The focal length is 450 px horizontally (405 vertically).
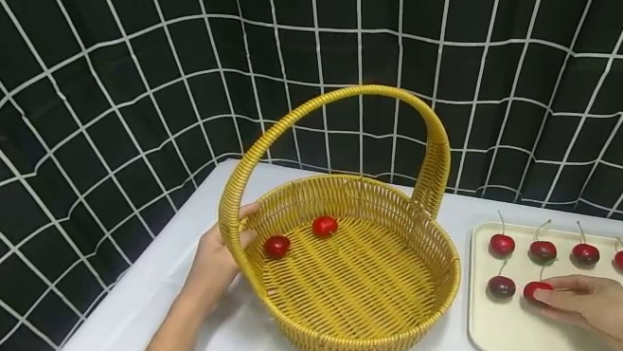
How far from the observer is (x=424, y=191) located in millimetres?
520

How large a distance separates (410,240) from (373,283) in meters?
0.083

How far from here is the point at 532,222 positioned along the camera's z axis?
57.3cm

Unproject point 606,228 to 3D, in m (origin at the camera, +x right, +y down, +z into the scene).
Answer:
(0.397, 0.079, 0.561)

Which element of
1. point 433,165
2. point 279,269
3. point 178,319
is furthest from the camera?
point 279,269

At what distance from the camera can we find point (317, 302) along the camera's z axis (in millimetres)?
522

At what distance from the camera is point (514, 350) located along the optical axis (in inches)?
17.51

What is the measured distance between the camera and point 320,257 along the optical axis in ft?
1.890

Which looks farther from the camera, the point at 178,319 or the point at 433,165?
the point at 433,165

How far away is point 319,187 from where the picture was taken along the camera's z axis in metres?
0.609

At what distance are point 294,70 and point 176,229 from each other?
29.0 centimetres

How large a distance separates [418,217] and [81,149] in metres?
0.428

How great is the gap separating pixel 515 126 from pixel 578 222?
0.550 feet

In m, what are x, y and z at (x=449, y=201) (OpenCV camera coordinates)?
(0.208, 0.043, 0.661)

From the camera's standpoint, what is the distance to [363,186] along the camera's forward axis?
592 millimetres

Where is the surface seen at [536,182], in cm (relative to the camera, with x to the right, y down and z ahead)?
(32.7, 1.0, 62.3)

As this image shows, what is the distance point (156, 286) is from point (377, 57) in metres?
0.418

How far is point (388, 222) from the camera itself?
1.974ft

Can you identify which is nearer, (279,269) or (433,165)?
(433,165)

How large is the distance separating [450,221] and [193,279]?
35.5 cm

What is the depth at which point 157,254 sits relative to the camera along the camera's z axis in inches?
24.00

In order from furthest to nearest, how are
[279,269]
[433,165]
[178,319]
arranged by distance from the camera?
[279,269] → [433,165] → [178,319]
